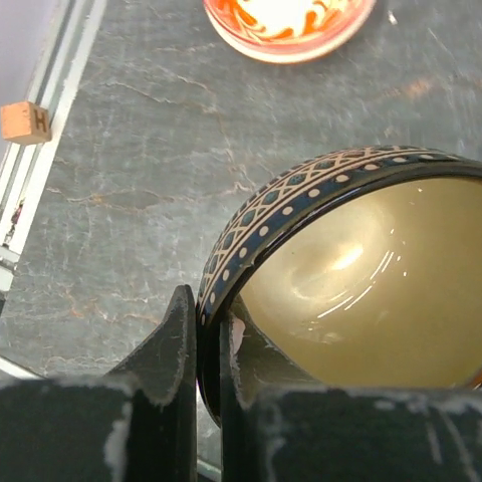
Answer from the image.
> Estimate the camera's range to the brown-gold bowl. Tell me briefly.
The brown-gold bowl sits about 6.7 in away.
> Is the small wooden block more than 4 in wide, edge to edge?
No
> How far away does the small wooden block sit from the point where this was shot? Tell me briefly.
It's roughly 14.7 in from the lens.
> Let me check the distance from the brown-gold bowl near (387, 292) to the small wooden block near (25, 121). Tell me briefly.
Roughly 13.2 in in a straight line.
